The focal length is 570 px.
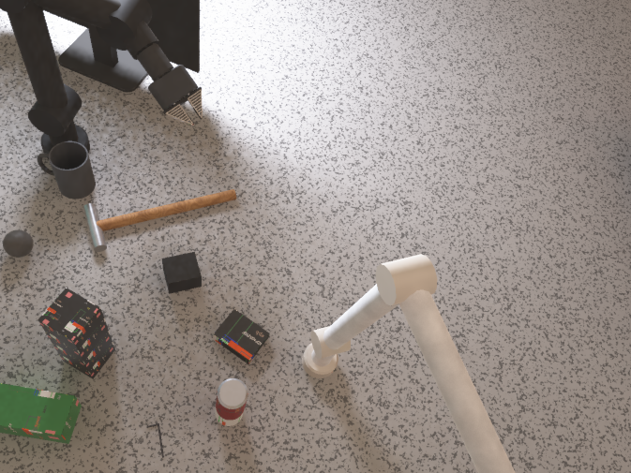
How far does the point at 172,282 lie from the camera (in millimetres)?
1136

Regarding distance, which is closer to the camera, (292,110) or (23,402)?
(23,402)

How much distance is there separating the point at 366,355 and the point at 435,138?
2.181 ft

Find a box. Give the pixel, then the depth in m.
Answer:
(241, 336), 1.128 m

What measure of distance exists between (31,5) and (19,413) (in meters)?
0.700

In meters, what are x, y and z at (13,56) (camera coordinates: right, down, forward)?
(-0.774, -0.462, 1.429)

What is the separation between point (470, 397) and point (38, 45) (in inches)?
37.34

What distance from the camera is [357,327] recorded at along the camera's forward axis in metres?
0.873

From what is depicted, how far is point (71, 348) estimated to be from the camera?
937mm

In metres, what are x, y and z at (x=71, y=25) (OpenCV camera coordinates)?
(-0.663, -0.573, 1.521)

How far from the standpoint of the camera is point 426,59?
1705 mm

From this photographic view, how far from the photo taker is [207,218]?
1.284 metres

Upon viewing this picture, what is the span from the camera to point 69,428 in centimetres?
97.8

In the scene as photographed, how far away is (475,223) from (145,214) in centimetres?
79.1

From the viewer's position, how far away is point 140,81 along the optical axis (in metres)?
1.449

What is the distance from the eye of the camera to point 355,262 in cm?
129.5
